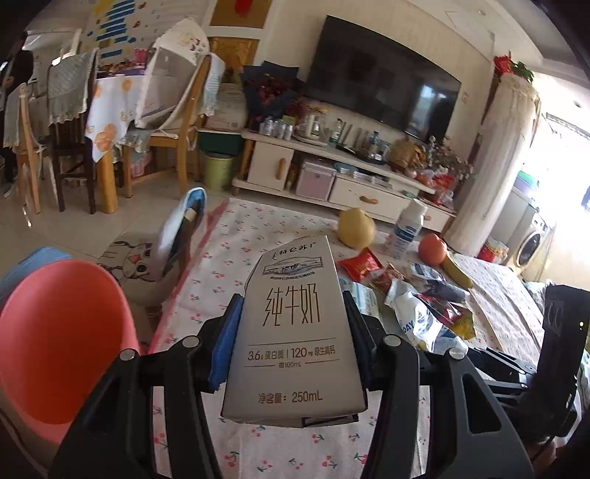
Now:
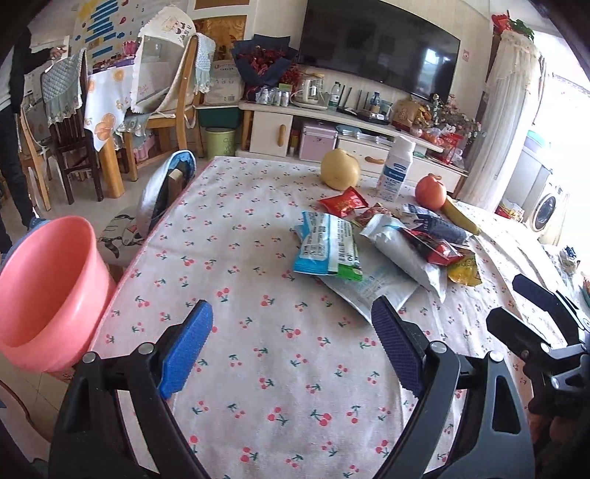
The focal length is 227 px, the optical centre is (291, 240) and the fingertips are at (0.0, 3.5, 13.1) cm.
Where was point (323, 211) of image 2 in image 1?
[344, 274]
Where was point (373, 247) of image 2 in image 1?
[393, 315]
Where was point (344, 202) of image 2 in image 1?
[362, 265]
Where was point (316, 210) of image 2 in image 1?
[338, 272]
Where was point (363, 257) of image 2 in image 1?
[386, 324]
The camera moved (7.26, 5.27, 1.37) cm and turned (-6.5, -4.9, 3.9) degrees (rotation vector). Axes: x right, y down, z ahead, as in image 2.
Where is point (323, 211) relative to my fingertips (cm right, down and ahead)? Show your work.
Same point in image 1: (344, 274)
Lens distortion: small
Without the rotation = (344, 274) rotated by (6.5, 4.9, -3.9) degrees = (366, 244)
Disparity in x = 366 - 323 = 43 px
Pixels from centre = 366 - 291 = 75 px
Depth = (focal length * move right - pixels from centre * move ahead) / disparity = (227 * 7.26 - 75 * 1.37) / 43 = (1648.02 - 102.75) / 43 = 1545.27 / 43 = 35.9 cm
Right of the camera = (x - centre x) * depth / focal length = (323 - 291) * 35.9 / 227 = 5.1 cm
Down from the camera = (y - centre y) * depth / focal length = (211 - 240) * 35.9 / 227 = -4.6 cm
Offset = (right, down, depth) - fingertips = (5.1, -4.6, 35.9) - (0.0, 3.5, 13.1) = (5.1, -8.1, 22.8) cm
Between the fingers? no
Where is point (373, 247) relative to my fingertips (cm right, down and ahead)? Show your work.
Same point in image 1: (393, 315)
Lens distortion: too large to triangulate
Estimated depth ≈ 29.1 cm
Right of the camera ≈ 11.0 cm
Down from the camera ≈ 0.9 cm
Offset = (right, down, depth) - fingertips = (11.0, 0.9, 29.1) - (0.0, 3.5, 13.1) = (11.0, -2.6, 16.0) cm
Between the fingers? no
